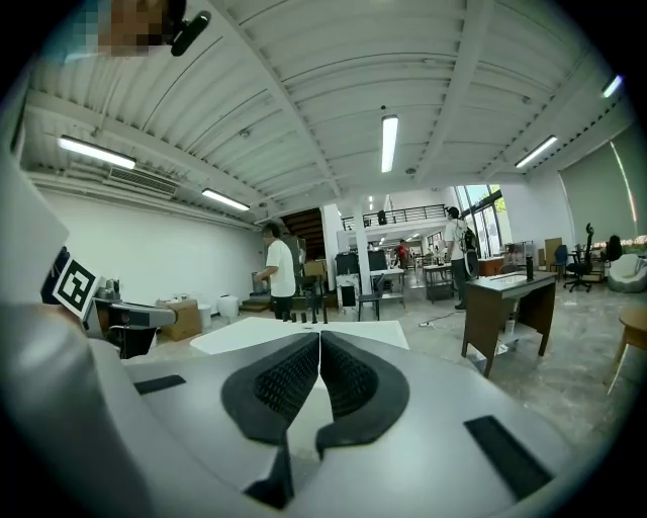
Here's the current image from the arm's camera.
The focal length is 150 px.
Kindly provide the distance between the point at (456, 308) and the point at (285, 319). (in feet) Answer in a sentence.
The distance separating the point at (456, 308) and the point at (285, 319) is roughly 9.5 feet.

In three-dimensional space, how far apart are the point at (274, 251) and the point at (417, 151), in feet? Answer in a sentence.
The real-world distance between the point at (274, 251) and the point at (417, 151) is approximately 9.5 feet.

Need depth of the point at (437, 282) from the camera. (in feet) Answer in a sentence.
Relative to the camera, the point at (437, 282) sits at a depth of 9.1 feet.

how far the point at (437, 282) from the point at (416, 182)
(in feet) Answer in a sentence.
The point at (437, 282) and the point at (416, 182) sit about 7.6 feet from each other.

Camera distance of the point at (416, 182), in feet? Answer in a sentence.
From the lens, the point at (416, 182) is about 9.9 feet away.

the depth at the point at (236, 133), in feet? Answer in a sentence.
Relative to the camera, the point at (236, 133) sits at a depth of 5.0 feet.

